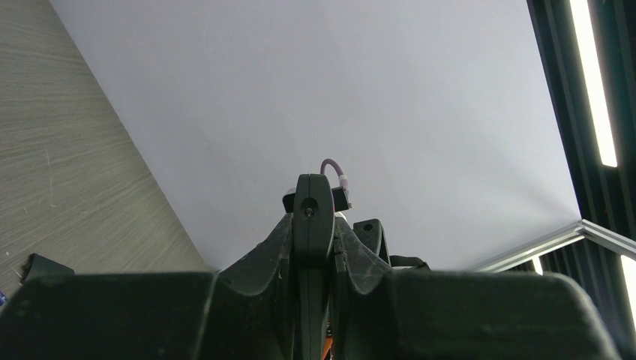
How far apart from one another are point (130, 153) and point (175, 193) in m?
0.14

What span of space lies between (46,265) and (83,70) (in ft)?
1.42

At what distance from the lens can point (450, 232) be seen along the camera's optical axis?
0.85 metres

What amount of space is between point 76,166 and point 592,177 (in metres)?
2.98

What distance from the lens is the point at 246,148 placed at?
0.75 m

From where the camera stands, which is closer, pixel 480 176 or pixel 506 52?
pixel 506 52

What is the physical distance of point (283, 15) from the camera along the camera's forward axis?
27.12 inches

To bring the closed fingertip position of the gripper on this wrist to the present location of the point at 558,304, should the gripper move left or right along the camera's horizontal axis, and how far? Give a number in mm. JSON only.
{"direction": "right", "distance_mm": 27}

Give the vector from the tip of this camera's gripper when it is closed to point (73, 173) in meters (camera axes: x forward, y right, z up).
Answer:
(0.358, -0.383, 0.030)

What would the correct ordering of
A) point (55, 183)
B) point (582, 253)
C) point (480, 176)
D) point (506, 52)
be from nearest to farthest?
point (55, 183)
point (506, 52)
point (480, 176)
point (582, 253)

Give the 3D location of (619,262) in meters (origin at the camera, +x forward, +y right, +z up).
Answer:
(2.351, 2.206, -0.600)

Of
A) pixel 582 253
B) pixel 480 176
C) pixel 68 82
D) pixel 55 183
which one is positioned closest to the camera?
pixel 55 183

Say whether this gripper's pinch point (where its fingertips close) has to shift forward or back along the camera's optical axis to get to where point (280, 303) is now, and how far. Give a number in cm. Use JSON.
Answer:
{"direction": "back", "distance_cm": 7.6}

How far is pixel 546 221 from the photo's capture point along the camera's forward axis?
863mm

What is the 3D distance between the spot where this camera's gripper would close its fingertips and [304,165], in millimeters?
630

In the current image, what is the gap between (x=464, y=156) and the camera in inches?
31.58

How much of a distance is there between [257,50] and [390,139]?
1.197ft

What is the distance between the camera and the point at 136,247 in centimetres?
57.5

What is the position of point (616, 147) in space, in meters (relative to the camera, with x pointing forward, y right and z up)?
(2.025, 1.887, 0.213)

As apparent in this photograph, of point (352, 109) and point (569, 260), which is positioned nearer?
point (352, 109)

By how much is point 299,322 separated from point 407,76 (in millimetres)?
727

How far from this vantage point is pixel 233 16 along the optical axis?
68.2 centimetres

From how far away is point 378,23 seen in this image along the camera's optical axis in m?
0.71

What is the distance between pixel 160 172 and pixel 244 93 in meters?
0.27

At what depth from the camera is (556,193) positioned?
844 mm

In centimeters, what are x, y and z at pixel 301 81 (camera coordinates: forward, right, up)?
(72.8, -3.8, 22.4)

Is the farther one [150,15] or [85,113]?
[150,15]
